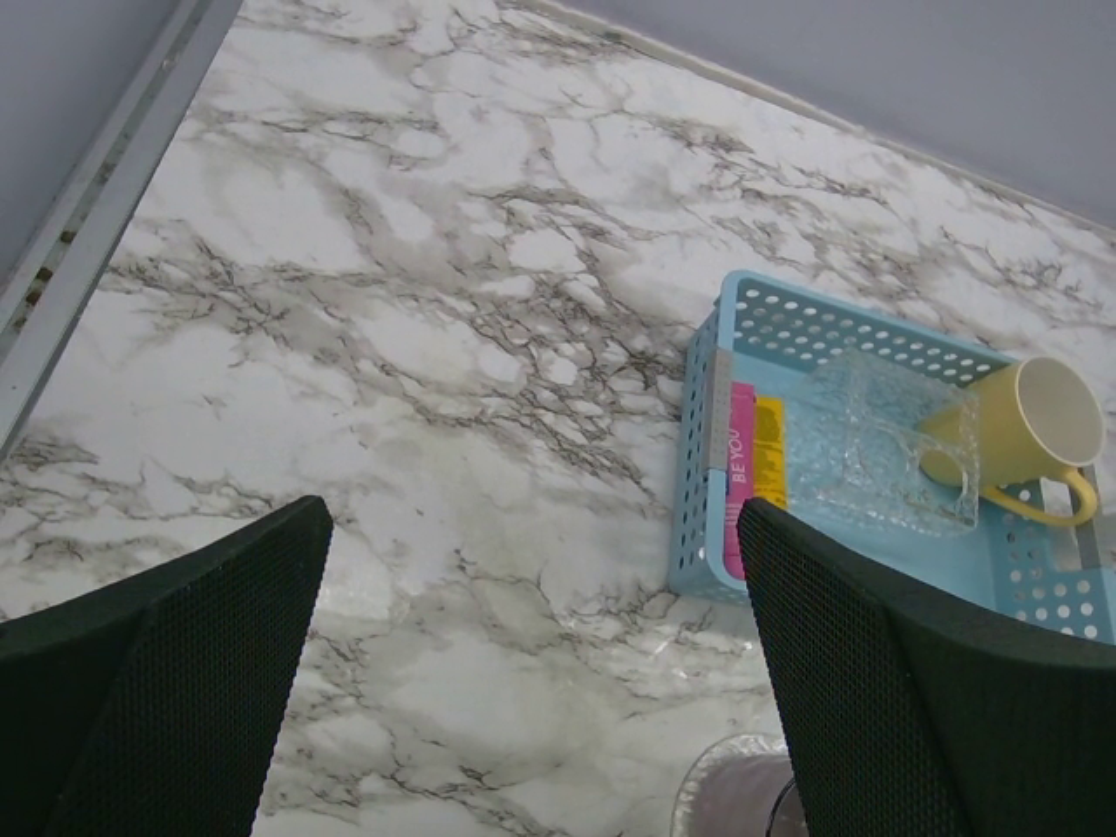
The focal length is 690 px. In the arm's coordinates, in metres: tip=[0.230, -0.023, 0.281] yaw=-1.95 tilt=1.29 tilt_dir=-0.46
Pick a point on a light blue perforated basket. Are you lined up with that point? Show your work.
Light blue perforated basket: pixel (769, 332)
Where the gripper would land if lowered vertically: (413, 641)
Offset right in the picture ≈ 0.230 m
Offset up in the picture ≈ 0.217 m
Picture right, in the arm's axes = (cos(yaw), sin(yaw)) = (cos(-1.95), sin(-1.95)) = (-0.370, -0.929)
Picture up, in the arm's axes = (-sin(yaw), cos(yaw)) = (0.929, -0.370)
Move = offset right × picture right + offset up × picture up = 0.230 × (-0.370, -0.929) + 0.217 × (0.929, -0.370) = (0.116, -0.294) m
Goal = tip + move = (0.230, -0.023) + (0.116, -0.294) = (0.346, -0.317) m
Distance to move = √(0.116² + (-0.294)²) = 0.316 m
Lined up (within 0.02 m)? 0.316 ≥ 0.02, so no
